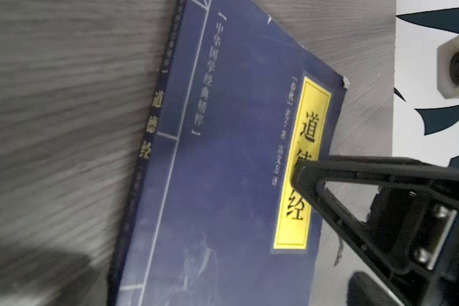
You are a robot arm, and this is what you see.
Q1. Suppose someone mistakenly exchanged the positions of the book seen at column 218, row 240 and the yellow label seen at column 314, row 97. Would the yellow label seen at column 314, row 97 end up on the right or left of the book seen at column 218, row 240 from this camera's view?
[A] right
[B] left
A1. [B]

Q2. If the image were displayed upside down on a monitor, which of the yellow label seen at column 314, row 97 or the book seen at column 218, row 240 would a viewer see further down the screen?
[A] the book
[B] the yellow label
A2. [B]

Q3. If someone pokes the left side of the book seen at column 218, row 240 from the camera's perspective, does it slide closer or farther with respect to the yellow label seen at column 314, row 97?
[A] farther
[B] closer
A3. [B]

